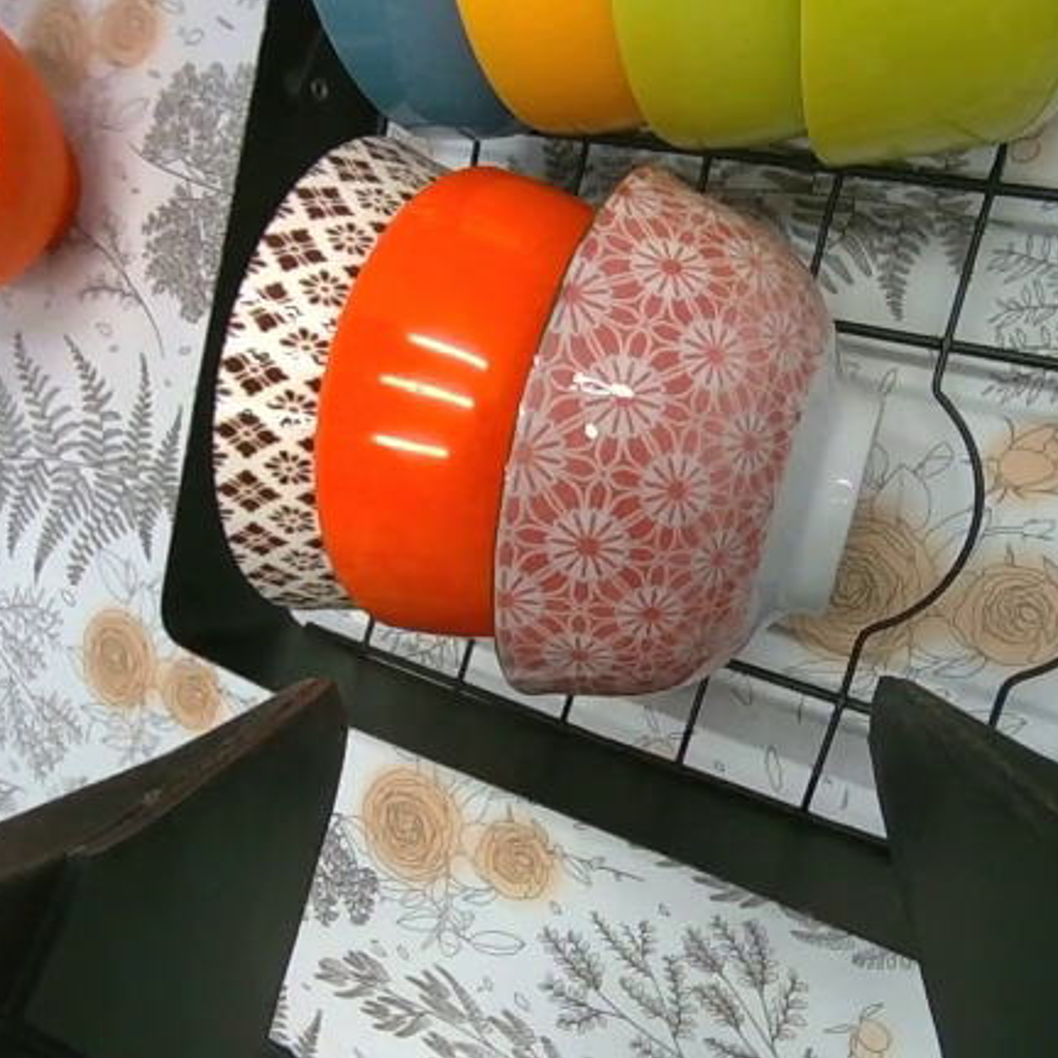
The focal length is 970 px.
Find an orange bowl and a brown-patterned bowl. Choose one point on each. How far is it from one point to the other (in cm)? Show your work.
Orange bowl: at (417, 397), depth ≈ 18.2 cm
Brown-patterned bowl: at (292, 346), depth ≈ 18.6 cm
Offset in the image plane ≈ 2.7 cm
Depth offset = 18.6 - 18.2 = 0.4 cm
Total distance = sqrt(offset in the image plane^2 + depth offset^2) = sqrt(2.7^2 + 0.4^2) = 2.7 cm
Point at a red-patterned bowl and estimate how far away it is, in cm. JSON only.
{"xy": [662, 424], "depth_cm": 16.0}
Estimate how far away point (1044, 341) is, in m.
0.239
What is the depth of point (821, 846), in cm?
23.3
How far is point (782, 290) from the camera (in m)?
0.175
